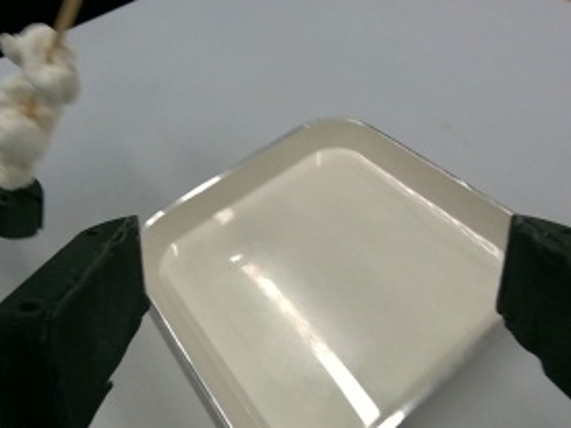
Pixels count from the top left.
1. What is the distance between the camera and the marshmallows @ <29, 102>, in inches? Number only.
6
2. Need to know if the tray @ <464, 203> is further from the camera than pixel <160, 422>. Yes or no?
Yes
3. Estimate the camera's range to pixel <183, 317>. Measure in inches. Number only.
8
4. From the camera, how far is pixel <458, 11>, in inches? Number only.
14
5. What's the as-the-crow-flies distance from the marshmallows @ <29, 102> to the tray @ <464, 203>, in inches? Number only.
7
